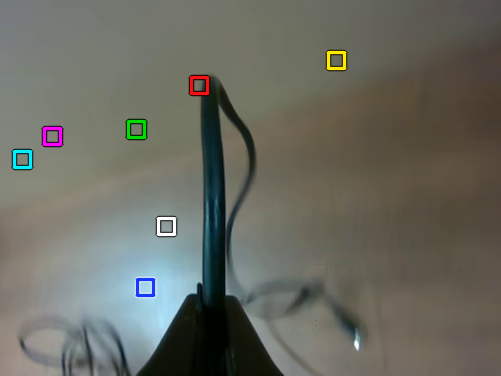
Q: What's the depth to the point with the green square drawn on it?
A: About 58 cm from the camera.
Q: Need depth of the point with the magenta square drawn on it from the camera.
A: 56 cm from the camera.
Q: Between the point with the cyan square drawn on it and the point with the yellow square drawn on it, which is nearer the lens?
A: The point with the yellow square drawn on it, I think.
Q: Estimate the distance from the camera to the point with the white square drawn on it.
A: Roughly 57 cm.
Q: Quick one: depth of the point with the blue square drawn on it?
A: About 55 cm.
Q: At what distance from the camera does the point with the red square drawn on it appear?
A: I'd estimate 50 cm.
